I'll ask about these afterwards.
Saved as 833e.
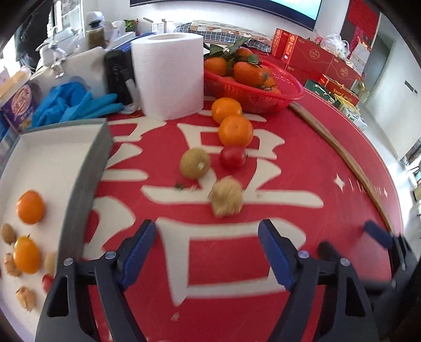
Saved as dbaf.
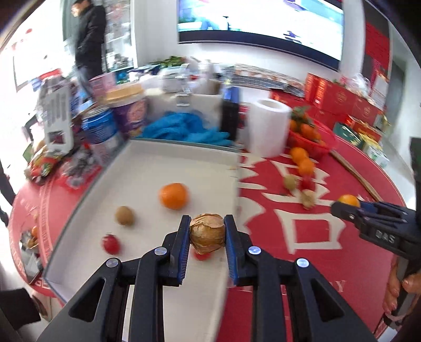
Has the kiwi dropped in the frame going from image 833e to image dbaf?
yes
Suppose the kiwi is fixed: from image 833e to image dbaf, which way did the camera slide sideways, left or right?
right
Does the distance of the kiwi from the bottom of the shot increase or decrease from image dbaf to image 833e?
increase
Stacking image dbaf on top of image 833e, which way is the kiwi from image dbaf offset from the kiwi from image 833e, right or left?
left
